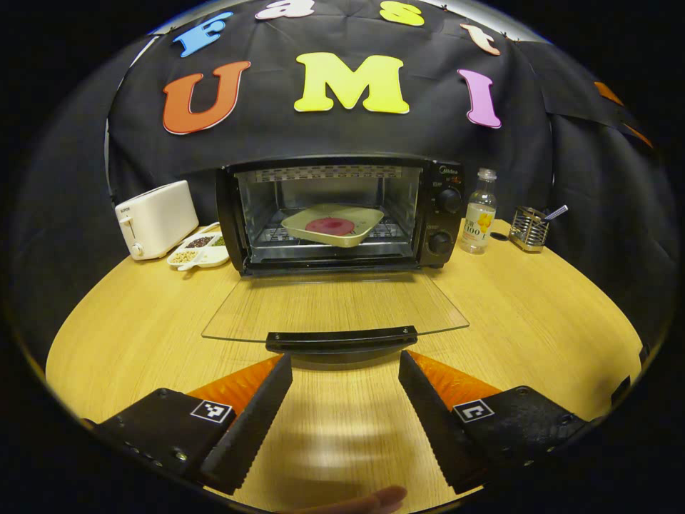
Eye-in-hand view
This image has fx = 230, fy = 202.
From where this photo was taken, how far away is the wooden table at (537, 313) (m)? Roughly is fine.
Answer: The estimated depth of the wooden table at (537, 313) from the camera is 0.23 metres.
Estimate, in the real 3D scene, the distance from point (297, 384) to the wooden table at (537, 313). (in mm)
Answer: The distance from point (297, 384) to the wooden table at (537, 313) is 330 millimetres.
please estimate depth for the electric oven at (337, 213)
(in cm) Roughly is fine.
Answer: Looking through the camera, the electric oven at (337, 213) is about 39 centimetres away.
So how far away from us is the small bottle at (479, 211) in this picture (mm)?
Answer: In camera coordinates, the small bottle at (479, 211) has a depth of 345 millimetres.
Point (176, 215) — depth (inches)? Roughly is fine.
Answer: The camera is separated from point (176, 215) by 17 inches.
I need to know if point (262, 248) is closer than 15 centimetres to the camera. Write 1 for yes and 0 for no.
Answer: 0
